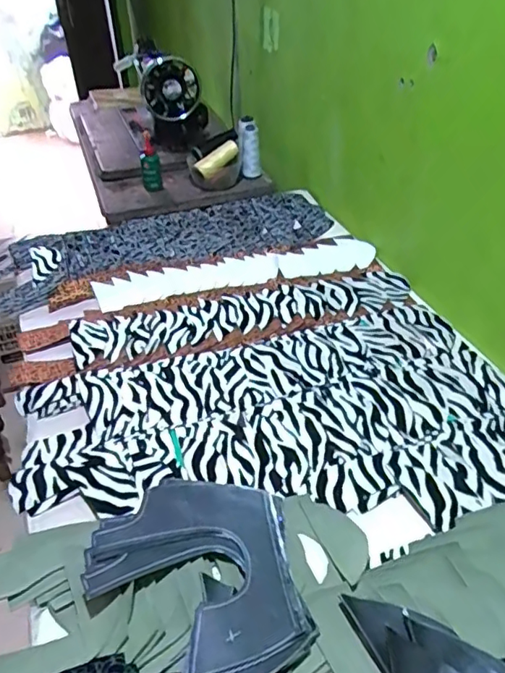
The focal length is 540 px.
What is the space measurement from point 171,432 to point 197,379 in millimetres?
99

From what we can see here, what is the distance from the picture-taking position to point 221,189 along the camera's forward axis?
4.158ft

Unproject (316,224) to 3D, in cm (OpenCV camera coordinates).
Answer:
(12.7, -22.2, 107.7)

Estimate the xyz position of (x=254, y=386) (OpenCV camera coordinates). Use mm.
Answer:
(2, 67, 717)

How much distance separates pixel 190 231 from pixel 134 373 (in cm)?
41.6

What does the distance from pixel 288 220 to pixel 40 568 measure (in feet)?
2.581

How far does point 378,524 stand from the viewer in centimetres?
55.6

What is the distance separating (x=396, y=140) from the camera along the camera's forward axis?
85.8cm

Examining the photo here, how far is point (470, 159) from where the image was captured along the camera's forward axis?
75.1 cm

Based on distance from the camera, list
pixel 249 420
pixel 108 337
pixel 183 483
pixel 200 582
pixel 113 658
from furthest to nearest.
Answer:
1. pixel 108 337
2. pixel 249 420
3. pixel 183 483
4. pixel 200 582
5. pixel 113 658

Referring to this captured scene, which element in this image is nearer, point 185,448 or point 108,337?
point 185,448

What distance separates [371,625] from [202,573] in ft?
0.519

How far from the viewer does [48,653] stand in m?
0.467

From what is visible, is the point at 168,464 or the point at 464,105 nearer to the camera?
the point at 168,464

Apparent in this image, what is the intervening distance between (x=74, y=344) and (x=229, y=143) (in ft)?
2.252

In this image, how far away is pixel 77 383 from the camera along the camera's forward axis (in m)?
0.724

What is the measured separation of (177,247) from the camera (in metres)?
1.030

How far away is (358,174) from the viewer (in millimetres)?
1018

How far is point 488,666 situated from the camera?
0.426 meters

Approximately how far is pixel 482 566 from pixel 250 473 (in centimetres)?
24.6

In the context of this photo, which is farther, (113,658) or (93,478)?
(93,478)

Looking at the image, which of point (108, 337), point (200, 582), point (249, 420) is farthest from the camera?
point (108, 337)

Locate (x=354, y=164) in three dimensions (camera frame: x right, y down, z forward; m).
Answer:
(0.191, -0.323, 1.018)
